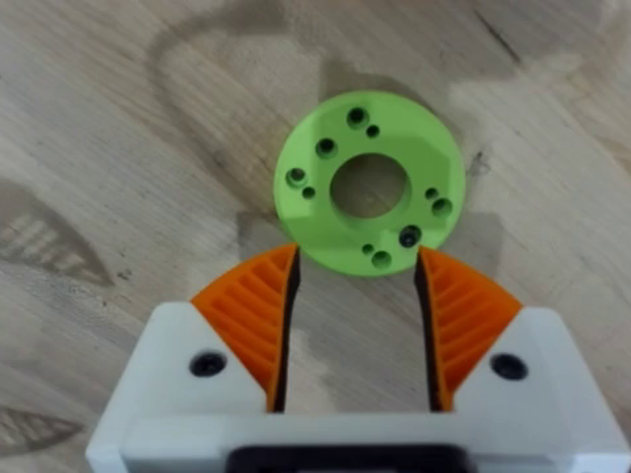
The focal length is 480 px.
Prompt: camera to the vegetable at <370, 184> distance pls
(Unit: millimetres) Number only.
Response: 237

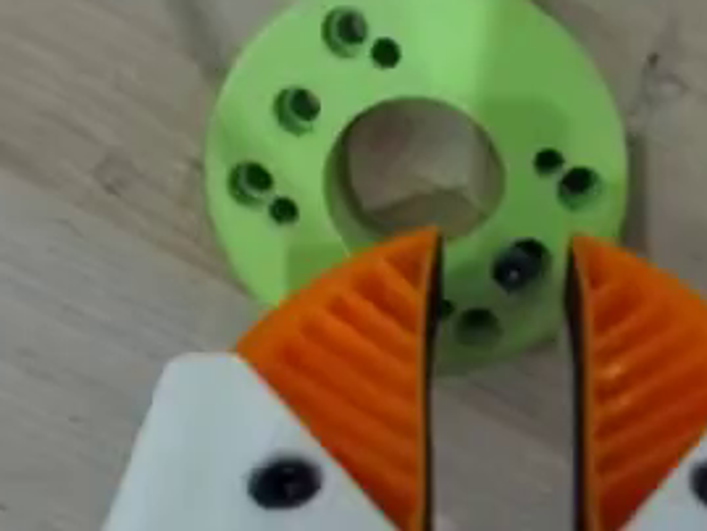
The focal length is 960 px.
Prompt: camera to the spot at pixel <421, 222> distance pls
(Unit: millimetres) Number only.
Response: 222

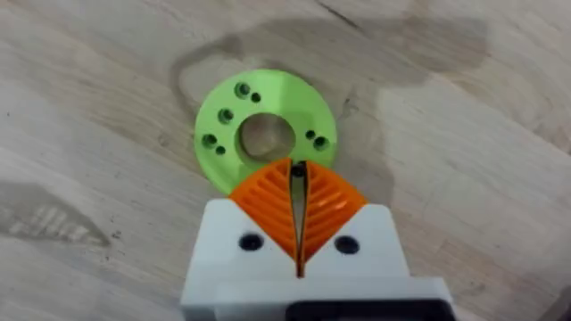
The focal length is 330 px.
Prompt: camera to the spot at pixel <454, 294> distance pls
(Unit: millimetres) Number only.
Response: 257

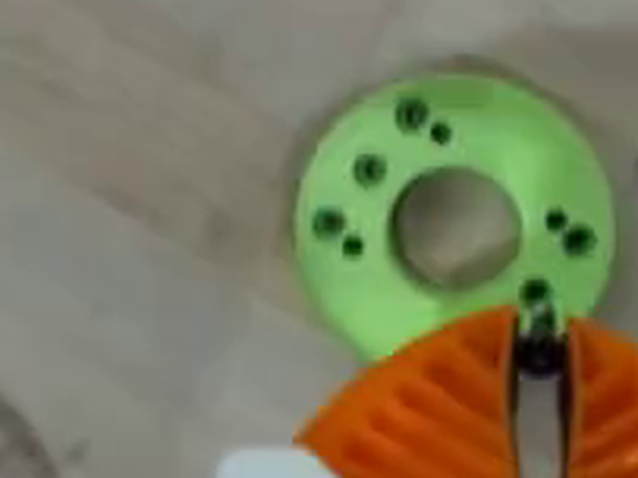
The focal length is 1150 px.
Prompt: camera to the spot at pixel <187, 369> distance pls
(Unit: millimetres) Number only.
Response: 353

